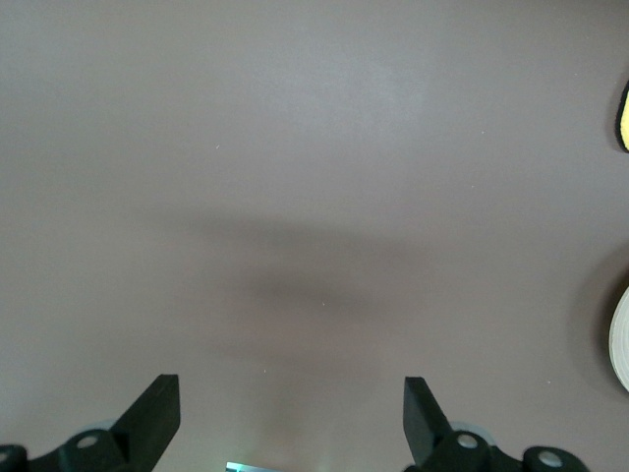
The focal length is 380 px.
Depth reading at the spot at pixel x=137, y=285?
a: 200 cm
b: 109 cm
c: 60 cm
c
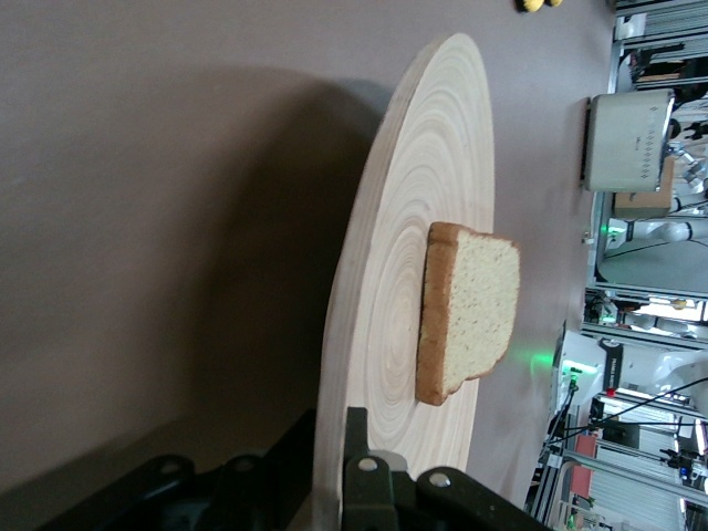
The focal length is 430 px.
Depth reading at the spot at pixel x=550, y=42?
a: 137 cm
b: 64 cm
b
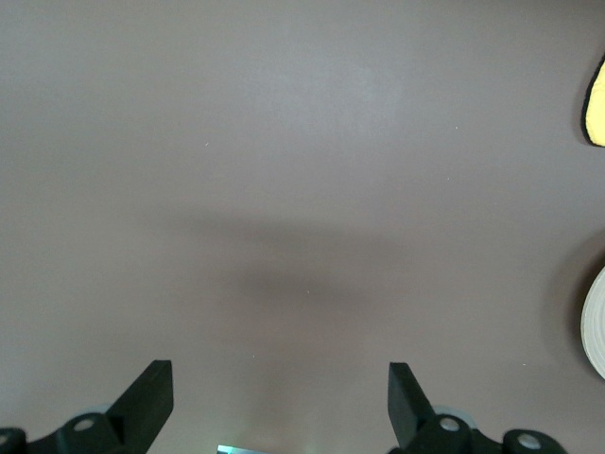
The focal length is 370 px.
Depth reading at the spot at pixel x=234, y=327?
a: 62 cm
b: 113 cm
a
